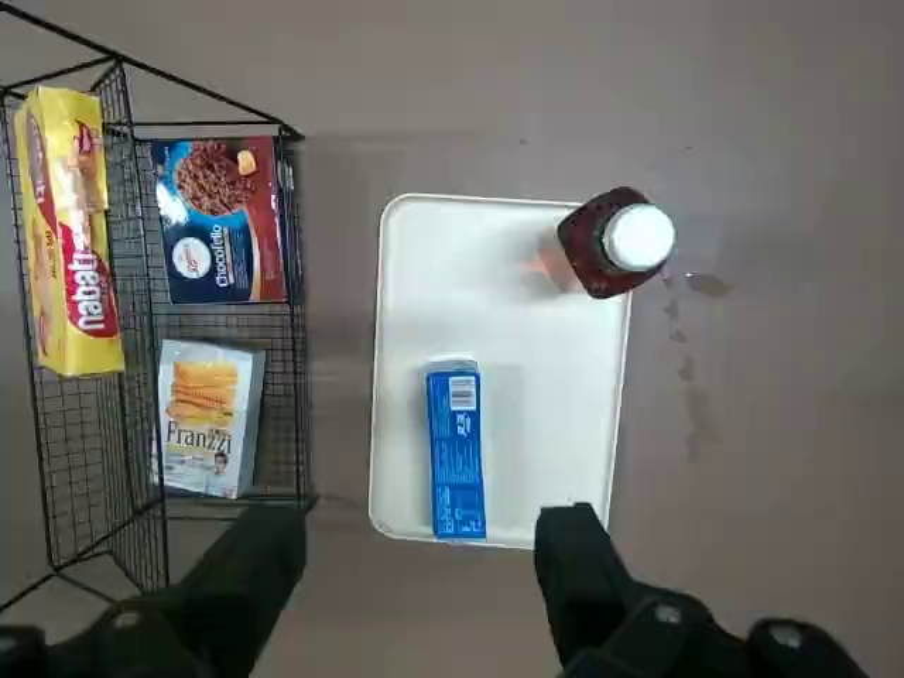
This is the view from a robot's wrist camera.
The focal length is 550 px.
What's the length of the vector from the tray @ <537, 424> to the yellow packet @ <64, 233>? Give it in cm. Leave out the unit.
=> 45.2
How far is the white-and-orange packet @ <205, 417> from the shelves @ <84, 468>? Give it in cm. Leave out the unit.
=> 19.5
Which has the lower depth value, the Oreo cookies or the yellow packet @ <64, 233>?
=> yellow packet
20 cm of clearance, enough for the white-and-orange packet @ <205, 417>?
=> yes
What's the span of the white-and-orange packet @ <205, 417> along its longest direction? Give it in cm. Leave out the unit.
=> 15.6
